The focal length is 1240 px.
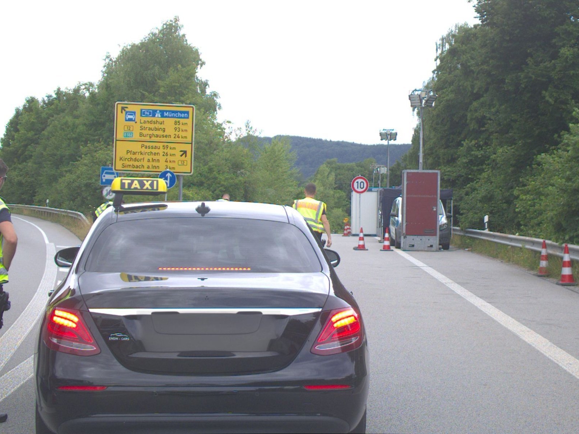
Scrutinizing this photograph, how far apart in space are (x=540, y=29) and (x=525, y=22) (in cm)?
59

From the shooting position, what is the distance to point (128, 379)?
6.02 metres

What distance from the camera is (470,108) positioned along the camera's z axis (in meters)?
60.0

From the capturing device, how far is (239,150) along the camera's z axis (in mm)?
63372

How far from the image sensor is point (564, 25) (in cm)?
4246

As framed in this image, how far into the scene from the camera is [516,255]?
34758 millimetres

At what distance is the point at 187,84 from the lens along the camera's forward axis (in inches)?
3141

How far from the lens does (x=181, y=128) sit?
51895 mm

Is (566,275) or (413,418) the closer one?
(413,418)

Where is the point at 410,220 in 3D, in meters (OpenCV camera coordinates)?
(4.30, 0.12, 43.91)

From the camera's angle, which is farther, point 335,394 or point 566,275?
point 566,275

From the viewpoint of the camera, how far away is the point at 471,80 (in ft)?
196

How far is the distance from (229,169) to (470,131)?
12.0m

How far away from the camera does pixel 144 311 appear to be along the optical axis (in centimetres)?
606

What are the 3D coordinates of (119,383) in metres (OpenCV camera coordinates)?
(-0.82, 0.80, 6.00)

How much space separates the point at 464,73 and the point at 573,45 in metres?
21.8

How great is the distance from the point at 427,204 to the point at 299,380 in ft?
117

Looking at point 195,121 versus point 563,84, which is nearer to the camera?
point 563,84

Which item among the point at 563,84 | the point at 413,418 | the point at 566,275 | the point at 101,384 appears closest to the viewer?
the point at 101,384

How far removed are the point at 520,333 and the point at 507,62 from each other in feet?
95.8

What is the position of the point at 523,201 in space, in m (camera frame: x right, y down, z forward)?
(8.63, -0.57, 45.68)

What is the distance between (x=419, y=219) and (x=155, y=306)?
117 feet

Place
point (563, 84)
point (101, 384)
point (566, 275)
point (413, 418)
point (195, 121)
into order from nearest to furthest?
point (101, 384) < point (413, 418) < point (566, 275) < point (563, 84) < point (195, 121)
